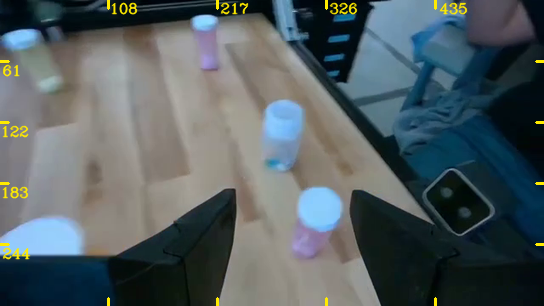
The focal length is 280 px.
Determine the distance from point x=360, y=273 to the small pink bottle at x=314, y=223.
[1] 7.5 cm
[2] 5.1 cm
[1]
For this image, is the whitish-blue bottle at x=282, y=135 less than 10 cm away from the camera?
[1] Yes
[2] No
[2]
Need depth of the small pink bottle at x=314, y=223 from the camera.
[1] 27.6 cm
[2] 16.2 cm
[2]
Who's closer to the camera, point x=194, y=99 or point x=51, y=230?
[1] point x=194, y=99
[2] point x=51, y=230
[2]
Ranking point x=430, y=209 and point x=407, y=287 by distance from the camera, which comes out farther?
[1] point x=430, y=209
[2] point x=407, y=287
[1]
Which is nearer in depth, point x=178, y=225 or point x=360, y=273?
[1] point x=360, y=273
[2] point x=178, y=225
[2]
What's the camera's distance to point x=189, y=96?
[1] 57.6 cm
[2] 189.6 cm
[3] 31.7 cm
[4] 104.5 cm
[3]
